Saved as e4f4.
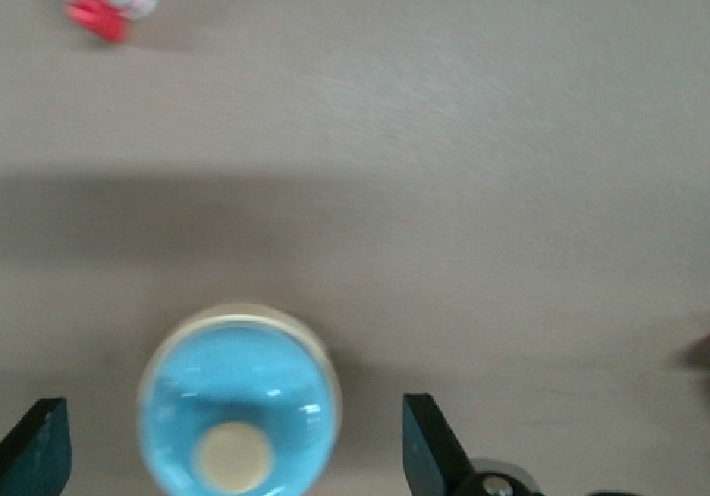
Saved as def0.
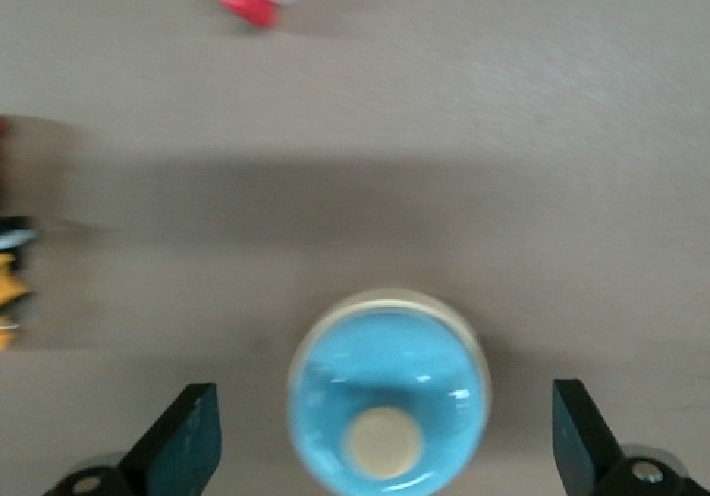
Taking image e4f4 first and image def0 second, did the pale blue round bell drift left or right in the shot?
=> right
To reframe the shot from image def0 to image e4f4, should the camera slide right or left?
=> right
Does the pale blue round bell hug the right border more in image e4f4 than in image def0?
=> no
